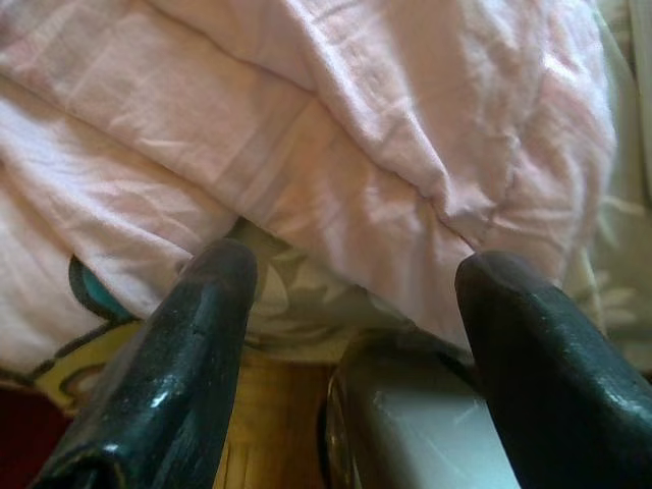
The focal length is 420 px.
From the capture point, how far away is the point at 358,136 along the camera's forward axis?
145 mm

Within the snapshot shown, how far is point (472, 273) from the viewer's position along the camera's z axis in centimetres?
9.3

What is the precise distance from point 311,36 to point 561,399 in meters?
0.126

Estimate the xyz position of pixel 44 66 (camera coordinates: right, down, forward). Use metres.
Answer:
(-0.095, -0.063, 0.136)

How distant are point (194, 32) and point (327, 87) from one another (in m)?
0.050

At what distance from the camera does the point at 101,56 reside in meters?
0.139

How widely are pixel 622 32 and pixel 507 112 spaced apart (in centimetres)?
8.8

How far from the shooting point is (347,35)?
0.461ft

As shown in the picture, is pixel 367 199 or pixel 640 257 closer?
pixel 367 199

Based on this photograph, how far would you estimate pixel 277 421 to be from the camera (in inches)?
33.49

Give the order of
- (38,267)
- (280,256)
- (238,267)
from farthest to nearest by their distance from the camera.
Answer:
1. (280,256)
2. (38,267)
3. (238,267)

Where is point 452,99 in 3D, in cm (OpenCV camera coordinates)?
(4.6, -5.5, 14.7)

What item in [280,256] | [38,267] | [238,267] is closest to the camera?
[238,267]

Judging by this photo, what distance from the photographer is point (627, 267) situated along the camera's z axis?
0.186 metres

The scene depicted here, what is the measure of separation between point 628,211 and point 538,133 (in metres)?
0.066

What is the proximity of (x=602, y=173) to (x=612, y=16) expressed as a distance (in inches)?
3.03

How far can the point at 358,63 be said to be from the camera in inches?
5.55

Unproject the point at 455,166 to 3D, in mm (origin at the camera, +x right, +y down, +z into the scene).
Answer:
(47, -32, 150)

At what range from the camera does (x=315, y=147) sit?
14.8 cm

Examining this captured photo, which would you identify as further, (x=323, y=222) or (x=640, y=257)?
(x=640, y=257)

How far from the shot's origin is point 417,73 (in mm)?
146

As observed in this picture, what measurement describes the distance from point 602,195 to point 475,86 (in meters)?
0.070

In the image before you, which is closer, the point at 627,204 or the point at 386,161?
the point at 386,161
